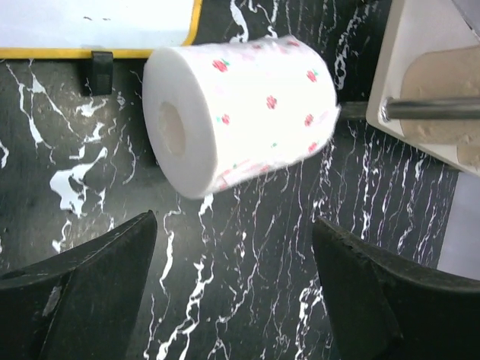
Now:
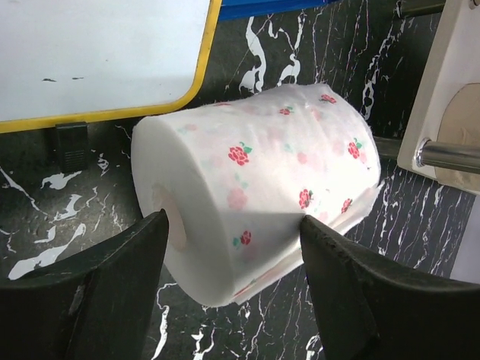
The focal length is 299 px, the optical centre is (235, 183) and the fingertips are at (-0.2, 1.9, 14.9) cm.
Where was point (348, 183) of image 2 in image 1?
[308, 98]
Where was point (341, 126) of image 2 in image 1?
[302, 60]
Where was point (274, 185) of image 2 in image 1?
[246, 88]
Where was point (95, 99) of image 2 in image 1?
[118, 39]
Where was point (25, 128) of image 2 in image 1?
[69, 56]
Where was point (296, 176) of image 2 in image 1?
[264, 85]
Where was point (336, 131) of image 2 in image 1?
[297, 62]
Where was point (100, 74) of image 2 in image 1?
[122, 17]
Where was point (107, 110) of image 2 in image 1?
[126, 49]
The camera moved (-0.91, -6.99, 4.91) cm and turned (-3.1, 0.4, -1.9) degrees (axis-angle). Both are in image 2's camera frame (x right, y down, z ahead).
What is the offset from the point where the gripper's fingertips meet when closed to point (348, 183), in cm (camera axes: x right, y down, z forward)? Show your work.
Same point in image 1: (308, 98)
Lens distortion: small
Corrected for the turn = (308, 98) rotated by (3.1, -0.4, 1.9) degrees = (310, 83)
Parallax in y = 83 - 183 = -100 px
Pixels from centre = 83 - 183 = -100 px
Depth = (focal length * move down - pixels from centre * move ahead) / parallax = (299 * (-6.99) - (-100) * 4.91) / (-100) = (-2090.01 - (-491)) / (-100) = -1599.01 / (-100) = 16.0 cm
Right of the camera = (x - centre x) * depth / focal length = (348 - 235) * 16.0 / 299 = 6.0 cm
Down from the camera = (y - centre y) * depth / focal length = (183 - 183) * 16.0 / 299 = 0.0 cm
Offset = (right, down, depth) - fingertips = (6.0, 0.0, 16.0) - (-0.2, 1.9, 14.9) = (6.2, -1.9, 1.1) cm
Is that point where the fingertips would close? no
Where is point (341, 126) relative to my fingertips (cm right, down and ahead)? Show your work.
Same point in image 1: (302, 60)
Lens distortion: small
Corrected for the turn = (302, 60) rotated by (3.1, -0.4, 1.9) degrees = (306, 43)
Parallax in y = 43 - 126 = -83 px
Pixels from centre = 43 - 183 = -140 px
Depth = (focal length * move down - pixels from centre * move ahead) / parallax = (299 * (-6.99) - (-140) * 4.91) / (-83) = (-2090.01 - (-687.4)) / (-83) = -1402.61 / (-83) = 16.9 cm
Right of the camera = (x - centre x) * depth / focal length = (341 - 235) * 16.9 / 299 = 6.0 cm
Down from the camera = (y - centre y) * depth / focal length = (126 - 183) * 16.9 / 299 = -3.2 cm
Offset = (right, down, depth) - fingertips = (6.0, -3.2, 16.9) - (-0.2, 1.9, 14.9) = (6.2, -5.1, 2.0) cm
Is that point where the fingertips would close? no
